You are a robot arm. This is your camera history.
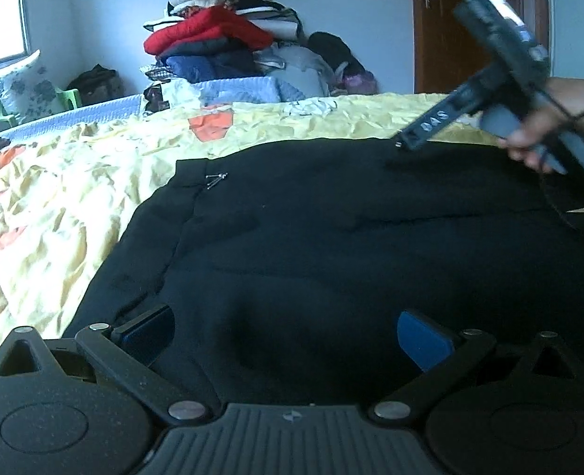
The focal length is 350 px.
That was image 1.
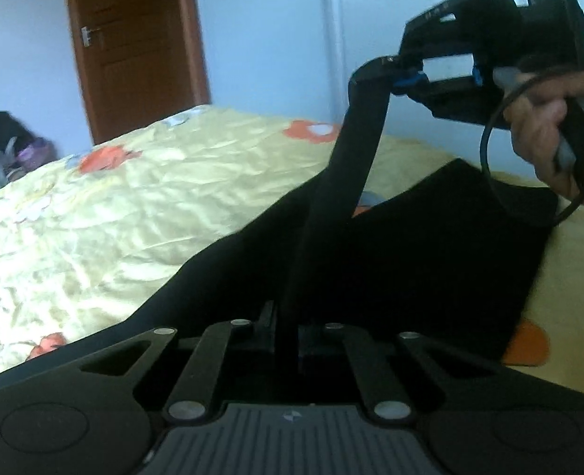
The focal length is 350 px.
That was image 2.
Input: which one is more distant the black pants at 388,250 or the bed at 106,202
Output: bed
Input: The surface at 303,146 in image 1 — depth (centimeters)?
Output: 39.6
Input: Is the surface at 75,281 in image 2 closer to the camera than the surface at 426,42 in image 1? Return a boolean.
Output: True
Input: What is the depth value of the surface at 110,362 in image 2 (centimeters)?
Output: 7.6
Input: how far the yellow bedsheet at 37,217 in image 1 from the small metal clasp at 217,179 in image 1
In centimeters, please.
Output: 23.1
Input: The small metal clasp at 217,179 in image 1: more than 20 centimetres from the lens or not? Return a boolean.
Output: True
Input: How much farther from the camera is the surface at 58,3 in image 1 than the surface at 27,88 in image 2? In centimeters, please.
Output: 25.1
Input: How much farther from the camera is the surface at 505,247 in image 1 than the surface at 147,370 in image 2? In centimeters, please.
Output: 15.2
